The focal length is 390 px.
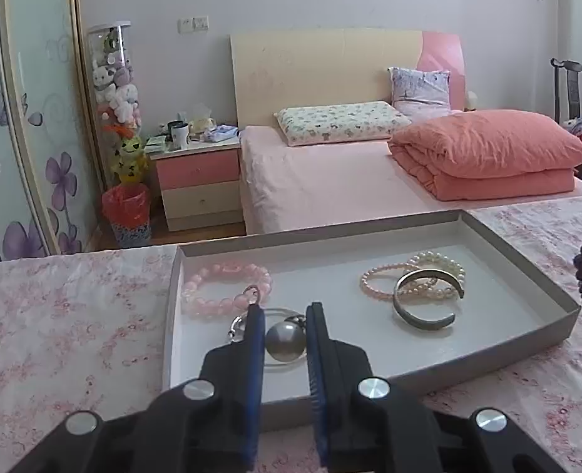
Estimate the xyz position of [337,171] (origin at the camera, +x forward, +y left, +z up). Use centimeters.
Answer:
(151.5, -18.7, 25.8)

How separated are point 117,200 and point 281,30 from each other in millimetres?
1314

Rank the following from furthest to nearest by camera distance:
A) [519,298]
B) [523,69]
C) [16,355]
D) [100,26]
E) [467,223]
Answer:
[523,69], [100,26], [467,223], [519,298], [16,355]

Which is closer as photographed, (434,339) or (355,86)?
(434,339)

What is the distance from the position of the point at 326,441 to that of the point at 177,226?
2.087 m

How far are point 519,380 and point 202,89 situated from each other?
86.09 inches

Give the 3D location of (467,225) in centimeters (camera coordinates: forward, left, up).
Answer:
(41.5, -20.6, 1.1)

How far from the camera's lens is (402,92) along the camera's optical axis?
210.1 centimetres

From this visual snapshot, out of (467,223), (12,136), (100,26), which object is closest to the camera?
(467,223)

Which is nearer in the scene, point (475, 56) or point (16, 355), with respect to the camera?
point (16, 355)

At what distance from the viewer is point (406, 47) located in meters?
2.098

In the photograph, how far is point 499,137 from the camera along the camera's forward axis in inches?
46.26

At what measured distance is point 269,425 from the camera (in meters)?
0.222

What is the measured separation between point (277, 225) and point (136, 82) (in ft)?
4.793

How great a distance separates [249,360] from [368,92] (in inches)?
91.13

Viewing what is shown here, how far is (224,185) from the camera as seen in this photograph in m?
1.994

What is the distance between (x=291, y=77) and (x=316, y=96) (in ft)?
0.615

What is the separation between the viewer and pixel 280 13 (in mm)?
1956

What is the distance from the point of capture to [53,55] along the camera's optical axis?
147.4 centimetres

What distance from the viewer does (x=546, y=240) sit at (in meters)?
0.410

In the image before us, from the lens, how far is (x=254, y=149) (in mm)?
1811

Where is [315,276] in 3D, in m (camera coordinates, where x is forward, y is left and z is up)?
(0.378, -0.024, -0.040)

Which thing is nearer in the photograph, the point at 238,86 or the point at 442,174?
the point at 442,174
